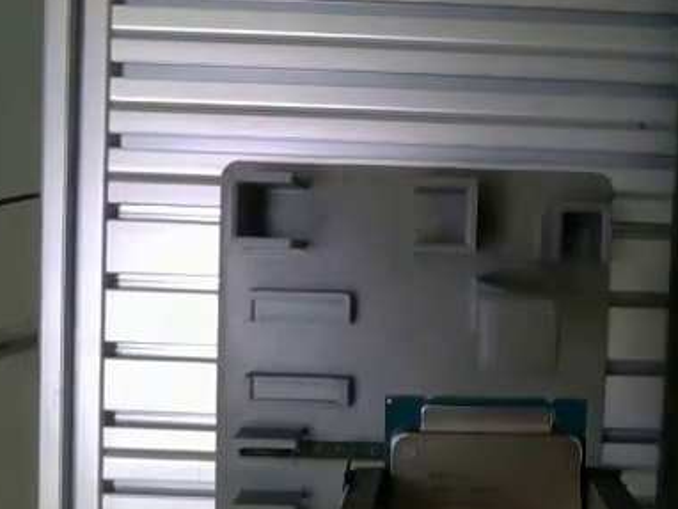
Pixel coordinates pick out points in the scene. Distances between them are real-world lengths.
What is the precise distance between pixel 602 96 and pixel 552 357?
0.15m

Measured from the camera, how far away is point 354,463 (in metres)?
0.39

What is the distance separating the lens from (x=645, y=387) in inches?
14.98

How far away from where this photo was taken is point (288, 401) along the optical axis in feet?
1.30

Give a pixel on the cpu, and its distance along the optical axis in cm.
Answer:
(485,497), 15.0 cm

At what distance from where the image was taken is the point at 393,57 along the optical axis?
1.304 feet

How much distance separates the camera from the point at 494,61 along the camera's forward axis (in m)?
0.39

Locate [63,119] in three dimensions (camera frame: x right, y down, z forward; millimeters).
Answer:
(-154, -76, 419)

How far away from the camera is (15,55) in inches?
52.47

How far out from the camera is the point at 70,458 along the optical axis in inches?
16.77

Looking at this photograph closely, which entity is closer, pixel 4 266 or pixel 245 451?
pixel 245 451

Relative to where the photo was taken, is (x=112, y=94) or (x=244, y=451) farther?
(x=112, y=94)

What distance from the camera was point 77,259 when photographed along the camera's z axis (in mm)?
421

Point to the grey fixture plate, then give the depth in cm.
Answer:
(393, 274), 39.0 cm

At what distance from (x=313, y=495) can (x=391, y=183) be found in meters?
0.18

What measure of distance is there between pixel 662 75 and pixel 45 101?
34.8 centimetres

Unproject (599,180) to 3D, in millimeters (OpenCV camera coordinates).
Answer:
(145, -42, 378)

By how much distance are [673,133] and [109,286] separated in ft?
1.09
